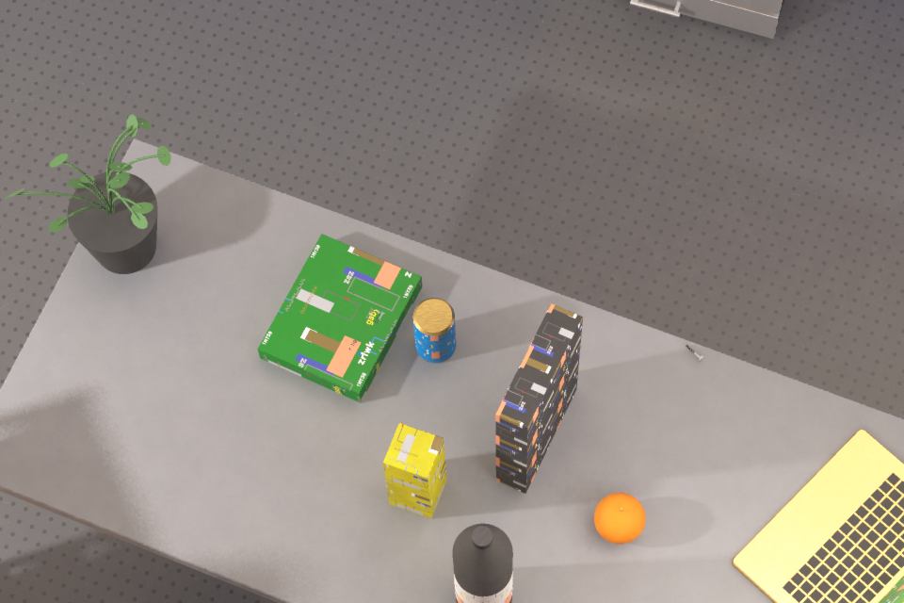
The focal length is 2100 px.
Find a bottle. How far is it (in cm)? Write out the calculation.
Position in the image: (483, 565)
Opposite edges: (453, 563), (512, 563)
Apparent span = 512 − 453 = 59 px
Real span ≈ 8.6 cm
Distance from the camera = focal length × real span ÷ apparent span = 2100 × 8.6 ÷ 59 = 306.1 cm
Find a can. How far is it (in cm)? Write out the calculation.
Position in the image: (434, 330)
Opposite edges: (415, 331), (455, 329)
Apparent span = √((455 − 415)² + (331 − 329)²) = 40 px
Real span ≈ 6.4 cm
Distance from the camera = focal length × real span ÷ apparent span = 2100 × 6.4 ÷ 40 = 336.0 cm
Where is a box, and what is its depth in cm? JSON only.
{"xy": [538, 398], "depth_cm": 307.1}
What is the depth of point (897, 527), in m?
3.28
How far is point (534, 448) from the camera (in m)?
3.21
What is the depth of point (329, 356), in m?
3.38
